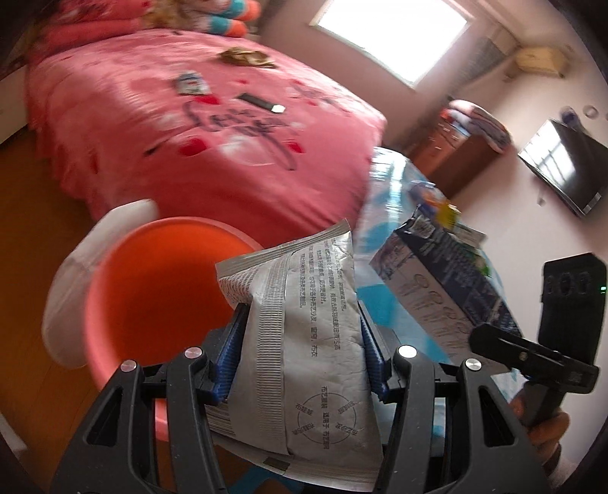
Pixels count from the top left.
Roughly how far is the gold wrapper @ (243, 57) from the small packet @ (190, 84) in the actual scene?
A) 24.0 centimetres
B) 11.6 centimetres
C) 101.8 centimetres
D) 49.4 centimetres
D)
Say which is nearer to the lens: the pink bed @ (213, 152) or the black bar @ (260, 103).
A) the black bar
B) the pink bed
B)
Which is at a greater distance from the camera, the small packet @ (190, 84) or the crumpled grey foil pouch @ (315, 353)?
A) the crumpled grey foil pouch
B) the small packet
B)
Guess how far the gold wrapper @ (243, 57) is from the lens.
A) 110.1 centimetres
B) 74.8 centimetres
B)
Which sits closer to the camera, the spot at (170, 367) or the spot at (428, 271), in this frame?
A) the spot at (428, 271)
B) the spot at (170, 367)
B)
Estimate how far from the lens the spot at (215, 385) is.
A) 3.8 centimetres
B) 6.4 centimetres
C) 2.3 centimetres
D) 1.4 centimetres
B)
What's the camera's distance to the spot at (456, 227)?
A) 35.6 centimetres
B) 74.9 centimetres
A)
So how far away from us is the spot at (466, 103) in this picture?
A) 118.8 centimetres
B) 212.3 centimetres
A)
